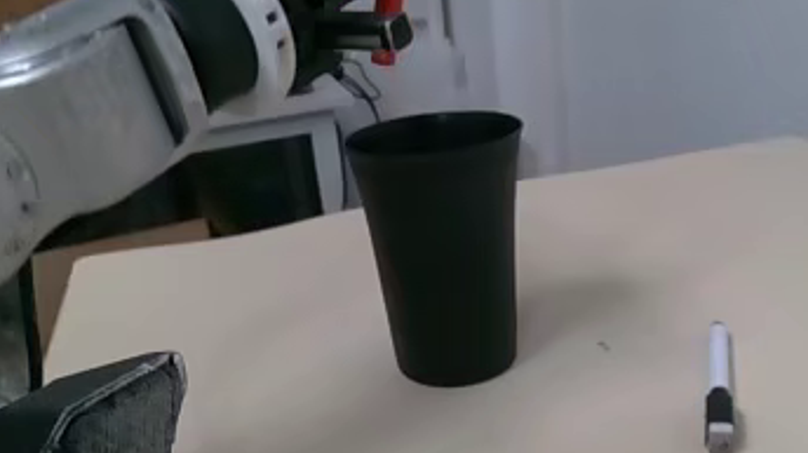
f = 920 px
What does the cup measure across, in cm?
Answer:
6.3 centimeters
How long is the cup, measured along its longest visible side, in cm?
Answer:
12.7 centimeters
